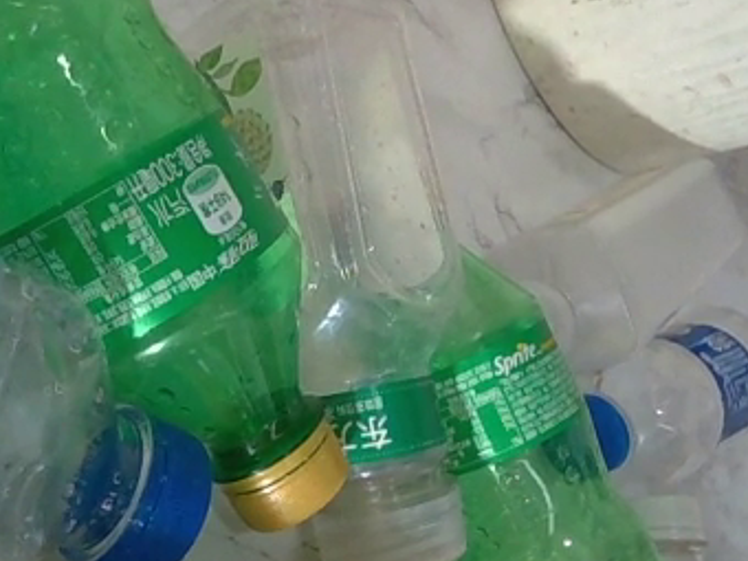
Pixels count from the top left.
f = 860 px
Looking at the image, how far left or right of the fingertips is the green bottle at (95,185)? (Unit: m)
0.047 m to the left
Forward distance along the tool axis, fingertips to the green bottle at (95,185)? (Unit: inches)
3.1 in
